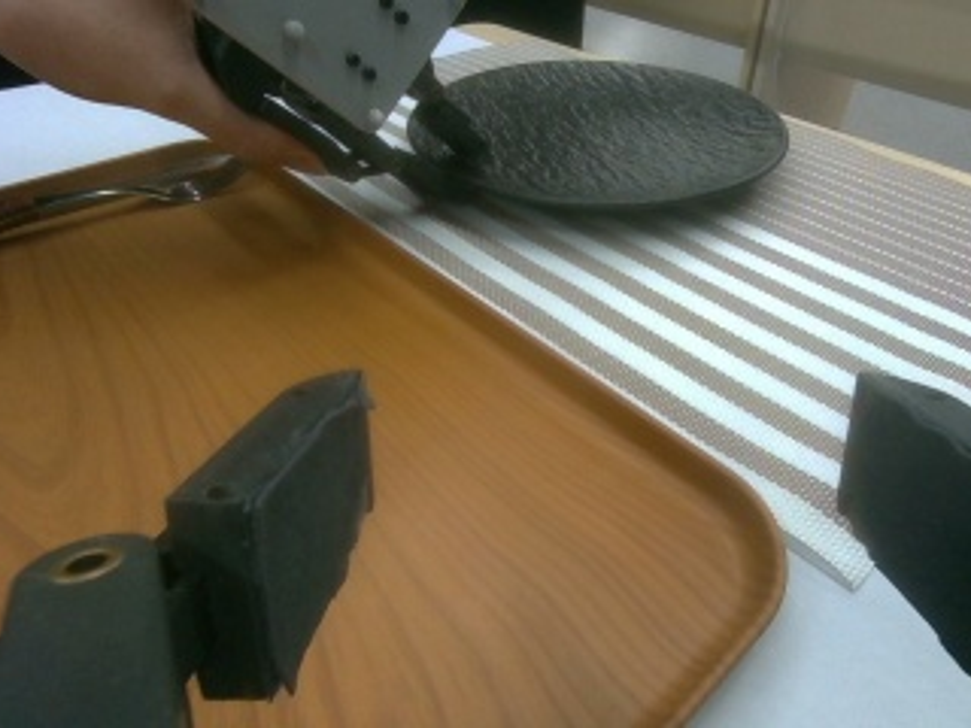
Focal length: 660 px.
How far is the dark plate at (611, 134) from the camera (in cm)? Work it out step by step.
Actual span: about 20.2 cm
Edge pixels: (411, 134), (787, 134)
Span in the image = 787 - 411 = 376 px
Distance = focal length * actual span / span in the image = 660 * 20.2 / 376 = 35.5 cm
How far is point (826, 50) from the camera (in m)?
1.606
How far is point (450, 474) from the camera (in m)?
0.201
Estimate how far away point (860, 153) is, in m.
0.396
